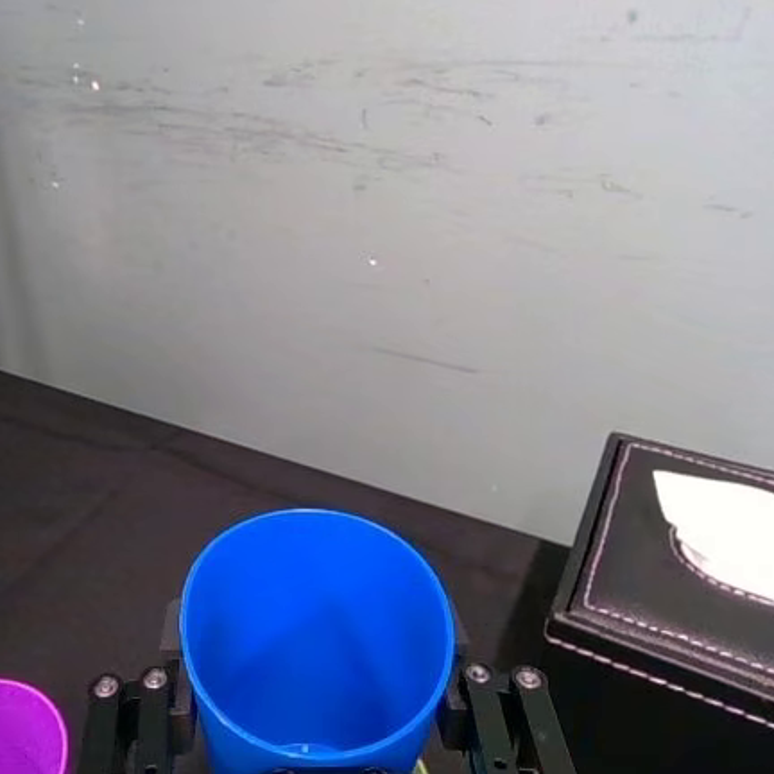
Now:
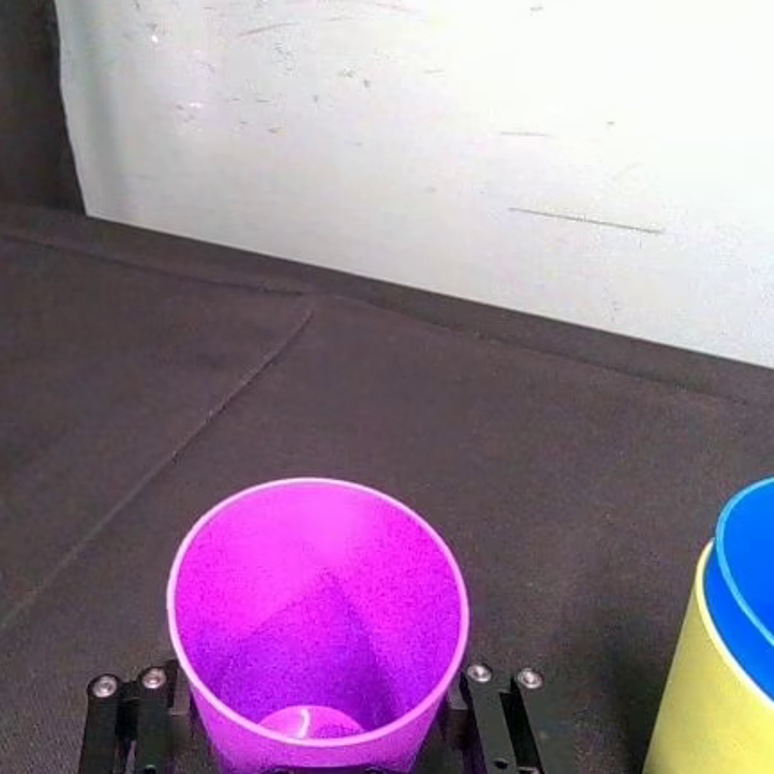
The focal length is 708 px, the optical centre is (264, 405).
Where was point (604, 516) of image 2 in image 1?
hidden
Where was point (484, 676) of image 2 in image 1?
on the gripper
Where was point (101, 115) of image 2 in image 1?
[11, 243]
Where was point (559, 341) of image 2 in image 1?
[332, 496]
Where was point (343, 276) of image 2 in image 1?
[172, 429]
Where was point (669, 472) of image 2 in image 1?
hidden
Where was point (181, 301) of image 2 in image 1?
[30, 453]
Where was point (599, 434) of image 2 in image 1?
hidden
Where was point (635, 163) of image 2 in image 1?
[450, 315]
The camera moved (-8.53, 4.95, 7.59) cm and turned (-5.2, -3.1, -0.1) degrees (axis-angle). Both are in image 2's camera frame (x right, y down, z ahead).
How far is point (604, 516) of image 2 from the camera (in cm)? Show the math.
Same point in image 1: hidden, so can't triangulate
Estimated depth ≈ 26.5 cm
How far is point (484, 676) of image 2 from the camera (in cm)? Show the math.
Same point in image 1: it moves with the camera, so can't triangulate
Estimated depth ≈ 15.5 cm
